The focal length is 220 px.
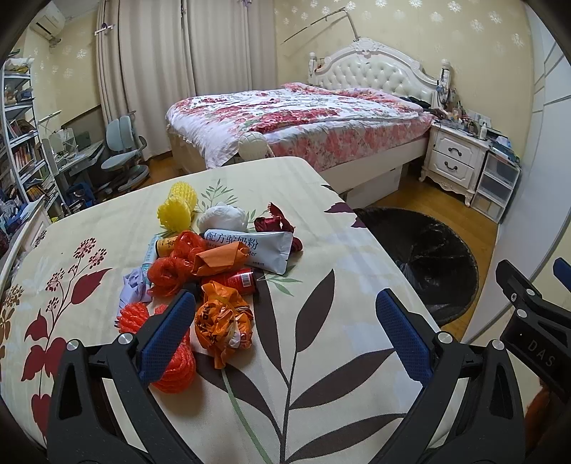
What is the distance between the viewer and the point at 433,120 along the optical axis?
1365 millimetres

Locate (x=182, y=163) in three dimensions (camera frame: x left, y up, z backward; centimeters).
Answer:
(100.8, 65.3, -189.8)

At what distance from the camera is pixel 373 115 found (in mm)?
1009

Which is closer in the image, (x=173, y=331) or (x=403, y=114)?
(x=173, y=331)

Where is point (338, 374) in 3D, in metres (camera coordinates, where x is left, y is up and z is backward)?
(-0.040, -0.112, -0.142)

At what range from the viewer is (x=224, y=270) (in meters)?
0.19

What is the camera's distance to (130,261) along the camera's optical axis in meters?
0.24

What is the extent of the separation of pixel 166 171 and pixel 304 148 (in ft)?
6.51

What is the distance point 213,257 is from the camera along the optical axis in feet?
0.61

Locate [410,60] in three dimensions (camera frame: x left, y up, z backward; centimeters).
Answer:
(-124.1, 169.7, -143.9)

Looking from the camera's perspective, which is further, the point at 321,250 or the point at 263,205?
the point at 263,205

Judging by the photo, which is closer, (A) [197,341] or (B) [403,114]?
(A) [197,341]

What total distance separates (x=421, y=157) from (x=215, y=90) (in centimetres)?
259.8

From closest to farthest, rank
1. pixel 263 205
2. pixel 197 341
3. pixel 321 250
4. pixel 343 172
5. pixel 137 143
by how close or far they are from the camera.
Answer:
pixel 197 341 → pixel 321 250 → pixel 263 205 → pixel 343 172 → pixel 137 143

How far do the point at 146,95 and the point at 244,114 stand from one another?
84.96 inches

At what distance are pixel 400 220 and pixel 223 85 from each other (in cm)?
301.0

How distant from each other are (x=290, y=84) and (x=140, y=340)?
9.169 ft

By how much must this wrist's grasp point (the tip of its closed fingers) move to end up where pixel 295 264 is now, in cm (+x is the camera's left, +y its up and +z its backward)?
(-1.0, -0.1, -10.1)

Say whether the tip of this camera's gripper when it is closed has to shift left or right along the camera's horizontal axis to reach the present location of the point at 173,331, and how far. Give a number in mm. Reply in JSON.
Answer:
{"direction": "left", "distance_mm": 52}

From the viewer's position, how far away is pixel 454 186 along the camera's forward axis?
4.739ft

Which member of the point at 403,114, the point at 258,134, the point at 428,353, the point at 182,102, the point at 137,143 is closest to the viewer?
the point at 428,353

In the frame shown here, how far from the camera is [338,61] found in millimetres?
2085

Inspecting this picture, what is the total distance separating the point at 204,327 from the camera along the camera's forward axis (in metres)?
0.15

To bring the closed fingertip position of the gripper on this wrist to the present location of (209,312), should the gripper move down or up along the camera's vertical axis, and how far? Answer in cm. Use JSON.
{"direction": "down", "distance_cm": 2.7}

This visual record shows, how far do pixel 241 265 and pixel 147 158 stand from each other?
2961 mm

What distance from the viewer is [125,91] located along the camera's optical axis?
1.69 metres

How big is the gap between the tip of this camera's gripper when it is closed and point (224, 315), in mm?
53
